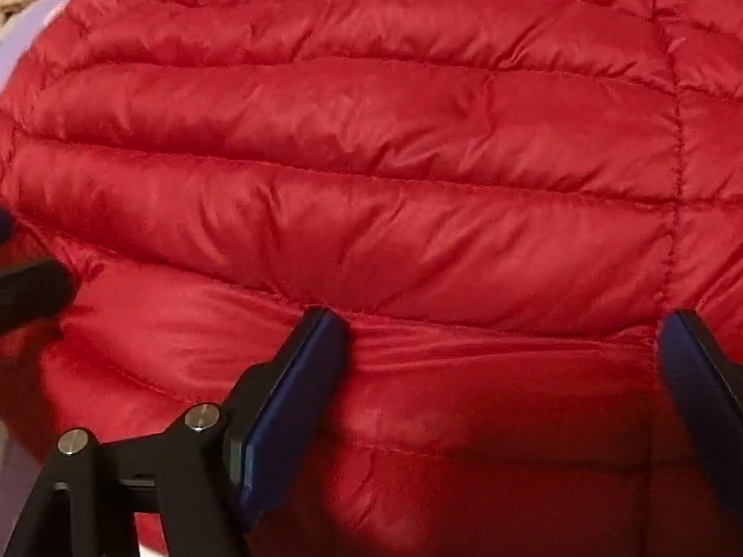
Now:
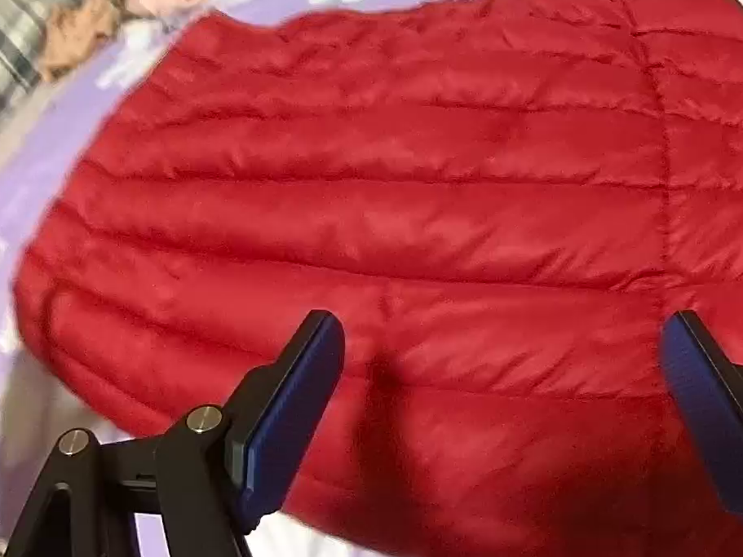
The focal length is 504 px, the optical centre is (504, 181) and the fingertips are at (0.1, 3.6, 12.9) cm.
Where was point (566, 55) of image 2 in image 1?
out of view
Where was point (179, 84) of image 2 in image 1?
[98, 13]
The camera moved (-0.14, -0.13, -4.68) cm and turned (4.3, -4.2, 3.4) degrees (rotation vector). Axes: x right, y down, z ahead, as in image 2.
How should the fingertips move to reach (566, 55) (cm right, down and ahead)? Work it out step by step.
Match in image 1: out of view, so can't triangulate
Depth ≈ 20.5 cm
Right of the camera ≈ 2.6 cm
Down from the camera ≈ -5.3 cm
Offset = (right, down, depth) - fingertips = (2.6, -5.3, 20.5) - (0.1, 3.6, 12.9) = (2.5, -8.9, 7.6) cm
If I closed now, would that point be between the fingertips? no
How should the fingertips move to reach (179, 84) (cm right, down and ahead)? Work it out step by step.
Match in image 1: (98, 13)
Lens distortion: too large to triangulate
Depth ≈ 25.4 cm
Right of the camera ≈ -19.6 cm
Down from the camera ≈ -5.9 cm
Offset = (right, down, depth) - fingertips = (-19.6, -5.9, 25.4) - (0.1, 3.6, 12.9) = (-19.7, -9.5, 12.5) cm
If I closed now, would that point be between the fingertips? no
